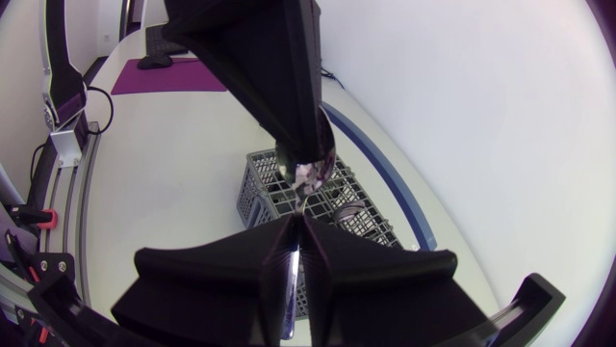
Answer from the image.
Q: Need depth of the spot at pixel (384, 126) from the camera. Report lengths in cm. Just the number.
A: 79.3
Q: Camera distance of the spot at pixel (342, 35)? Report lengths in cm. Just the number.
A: 90.4
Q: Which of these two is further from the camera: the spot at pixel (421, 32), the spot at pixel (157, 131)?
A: spot at pixel (421, 32)
